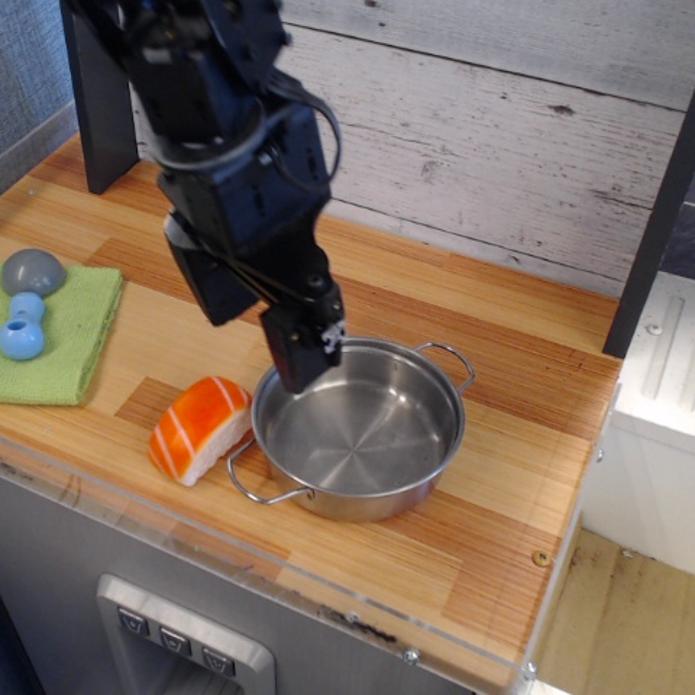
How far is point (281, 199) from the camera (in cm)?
31.2
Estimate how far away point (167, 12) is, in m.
0.27
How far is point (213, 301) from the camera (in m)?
0.38
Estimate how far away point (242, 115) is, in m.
0.29
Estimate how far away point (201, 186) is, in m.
0.29
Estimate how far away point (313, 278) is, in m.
0.30
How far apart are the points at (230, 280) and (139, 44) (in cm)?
13.0
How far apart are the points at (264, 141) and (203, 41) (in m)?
0.04
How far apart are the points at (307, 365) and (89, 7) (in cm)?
15.1
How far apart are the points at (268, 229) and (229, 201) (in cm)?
2.3
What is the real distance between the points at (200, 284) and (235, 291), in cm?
2.0
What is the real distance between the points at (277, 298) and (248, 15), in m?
0.10
